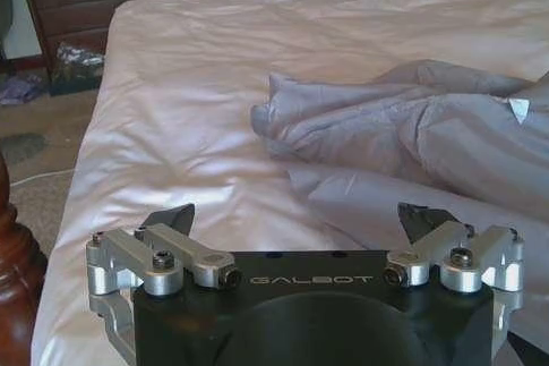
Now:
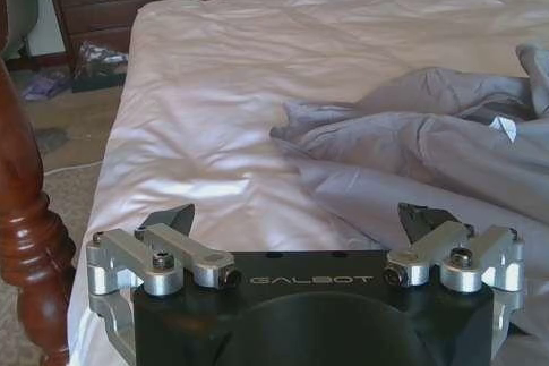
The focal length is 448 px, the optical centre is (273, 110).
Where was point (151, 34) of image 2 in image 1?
[127, 33]
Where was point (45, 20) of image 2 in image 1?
[20, 22]
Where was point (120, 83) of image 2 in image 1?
[98, 85]
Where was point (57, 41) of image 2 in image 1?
[33, 43]
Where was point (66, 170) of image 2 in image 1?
[44, 177]
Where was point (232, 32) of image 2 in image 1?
[213, 29]
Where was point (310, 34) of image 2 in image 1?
[295, 30]
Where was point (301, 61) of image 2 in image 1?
[286, 57]
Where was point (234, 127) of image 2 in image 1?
[217, 128]
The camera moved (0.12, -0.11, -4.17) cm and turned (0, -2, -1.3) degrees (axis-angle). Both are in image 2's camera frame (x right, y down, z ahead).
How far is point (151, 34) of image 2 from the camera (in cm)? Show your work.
Same point in image 1: (127, 33)
Lens distortion: small
With the camera's turn undone = (127, 33) rotated by (0, 2, 1.3) degrees = (146, 31)
Disparity in x = 146 − 151 = -5 px, too small to triangulate
Depth by eye ≈ 121.0 cm
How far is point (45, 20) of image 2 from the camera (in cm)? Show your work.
Same point in image 1: (20, 22)
Lens distortion: small
With the camera's turn undone = (20, 22) rotated by (0, 2, 1.3) degrees = (42, 18)
Disparity in x = 42 − 45 = -3 px, too small to triangulate
Depth by eye ≈ 331.1 cm
